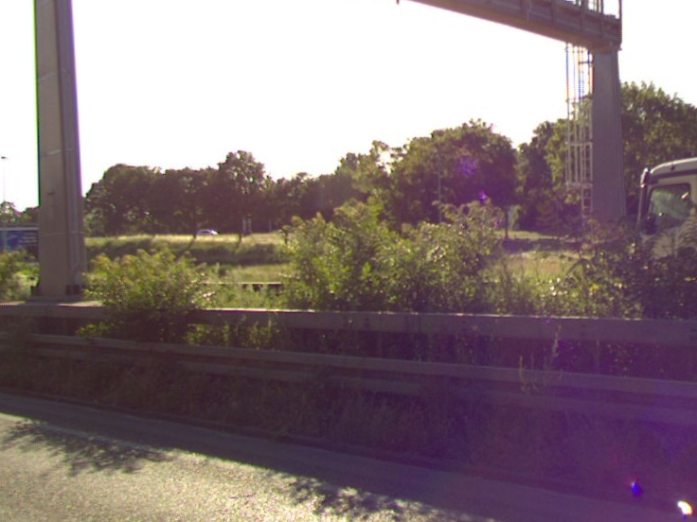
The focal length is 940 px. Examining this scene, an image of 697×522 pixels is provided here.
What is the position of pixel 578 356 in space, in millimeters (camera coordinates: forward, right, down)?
(7068, 1763, 720)

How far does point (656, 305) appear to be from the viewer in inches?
276

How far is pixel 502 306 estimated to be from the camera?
836 cm

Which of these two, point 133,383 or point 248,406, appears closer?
point 248,406

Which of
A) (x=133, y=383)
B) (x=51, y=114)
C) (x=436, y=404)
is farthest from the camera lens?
(x=51, y=114)

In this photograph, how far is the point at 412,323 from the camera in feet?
28.7

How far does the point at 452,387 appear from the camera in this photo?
7.86 meters

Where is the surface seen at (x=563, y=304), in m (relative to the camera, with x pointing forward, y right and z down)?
(7.95, 1.86, 0.37)

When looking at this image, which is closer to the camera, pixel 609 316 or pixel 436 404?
pixel 609 316

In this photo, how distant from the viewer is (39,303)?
1642 centimetres

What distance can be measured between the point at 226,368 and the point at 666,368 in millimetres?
5087

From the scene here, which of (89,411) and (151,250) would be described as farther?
(151,250)

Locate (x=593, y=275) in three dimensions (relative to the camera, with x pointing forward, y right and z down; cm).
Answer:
(754, 201, 11)

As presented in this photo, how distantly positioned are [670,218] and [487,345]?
1935 millimetres

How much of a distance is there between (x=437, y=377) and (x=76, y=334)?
7402mm

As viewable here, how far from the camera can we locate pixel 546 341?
784cm

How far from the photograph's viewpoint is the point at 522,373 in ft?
24.3

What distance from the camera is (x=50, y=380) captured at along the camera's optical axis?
539 inches

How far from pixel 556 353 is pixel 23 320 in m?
9.39

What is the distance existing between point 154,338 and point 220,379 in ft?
4.98

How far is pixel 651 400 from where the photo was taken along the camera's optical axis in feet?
21.5

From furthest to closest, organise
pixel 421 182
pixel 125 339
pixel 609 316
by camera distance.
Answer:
pixel 421 182, pixel 125 339, pixel 609 316

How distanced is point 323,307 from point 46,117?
341 inches
